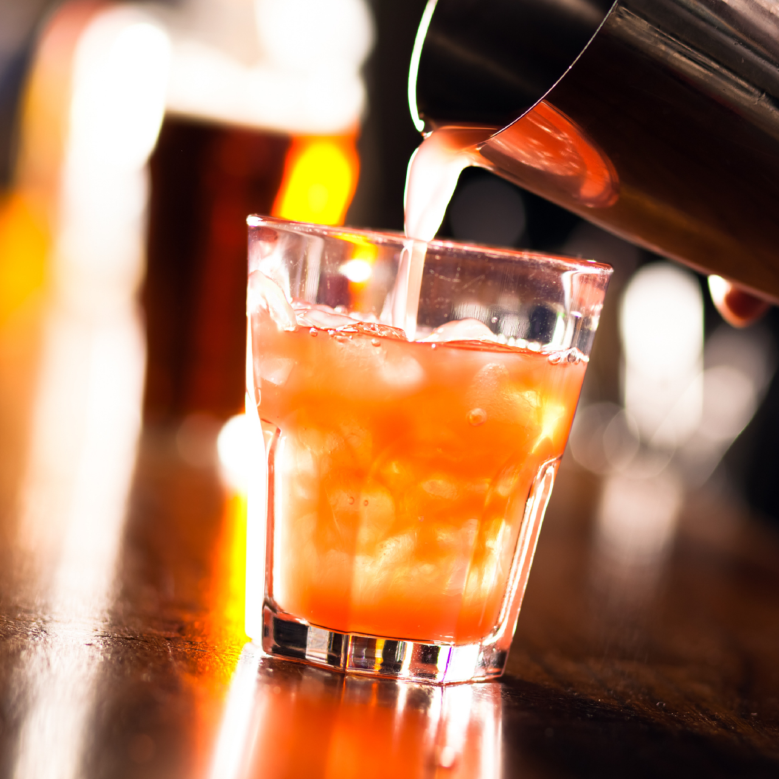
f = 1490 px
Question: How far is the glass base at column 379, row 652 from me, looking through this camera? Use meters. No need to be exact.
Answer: around 0.34 m

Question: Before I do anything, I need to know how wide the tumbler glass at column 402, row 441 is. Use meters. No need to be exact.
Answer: around 0.07 m

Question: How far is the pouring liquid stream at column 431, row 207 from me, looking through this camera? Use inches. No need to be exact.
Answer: around 15 in

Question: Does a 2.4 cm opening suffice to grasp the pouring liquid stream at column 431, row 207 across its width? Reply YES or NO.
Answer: YES

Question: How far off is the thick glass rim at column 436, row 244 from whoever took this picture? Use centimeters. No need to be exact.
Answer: around 34 cm

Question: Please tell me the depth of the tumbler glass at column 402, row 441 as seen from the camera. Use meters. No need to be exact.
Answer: around 0.35 m

